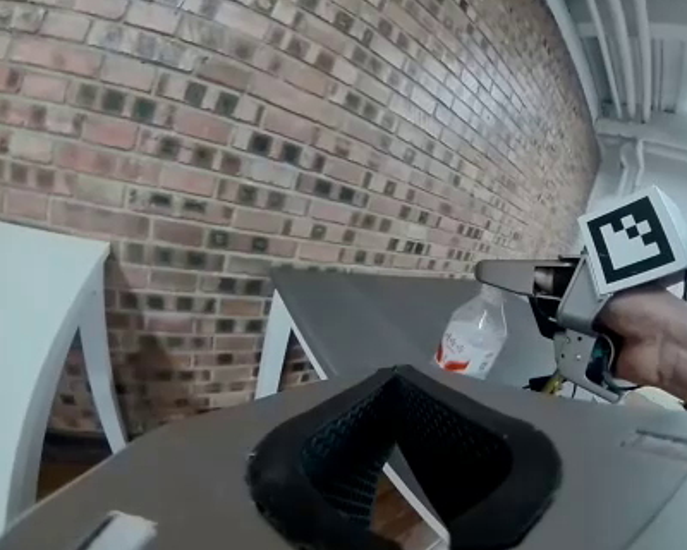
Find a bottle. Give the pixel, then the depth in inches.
<474, 339>, 11 in
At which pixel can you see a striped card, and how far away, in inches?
I don't see the striped card anywhere in the frame.
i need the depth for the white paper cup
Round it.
The camera can't see the white paper cup from here.
